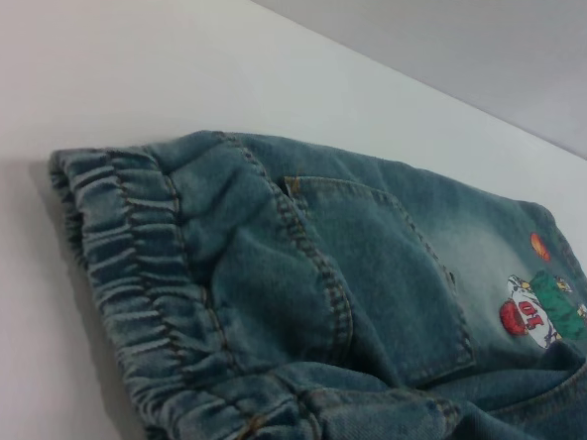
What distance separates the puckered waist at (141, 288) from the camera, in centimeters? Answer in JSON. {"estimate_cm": 22.8}
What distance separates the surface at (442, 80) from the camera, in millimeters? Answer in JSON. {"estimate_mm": 581}
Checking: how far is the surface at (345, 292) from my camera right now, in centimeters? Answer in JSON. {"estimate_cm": 27.9}
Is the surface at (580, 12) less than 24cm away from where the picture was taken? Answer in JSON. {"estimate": false}
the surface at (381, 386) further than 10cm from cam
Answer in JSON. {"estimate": true}
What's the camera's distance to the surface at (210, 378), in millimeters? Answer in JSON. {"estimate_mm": 223}
